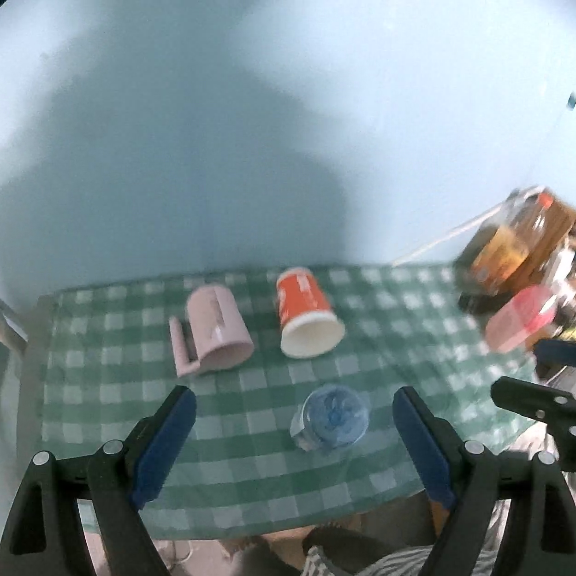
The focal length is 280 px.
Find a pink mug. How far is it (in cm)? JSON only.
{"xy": [221, 338], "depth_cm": 32.8}
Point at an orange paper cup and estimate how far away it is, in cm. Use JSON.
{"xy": [311, 325], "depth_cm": 36.1}
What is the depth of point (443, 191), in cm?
39.2
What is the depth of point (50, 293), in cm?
38.6
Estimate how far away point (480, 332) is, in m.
0.482
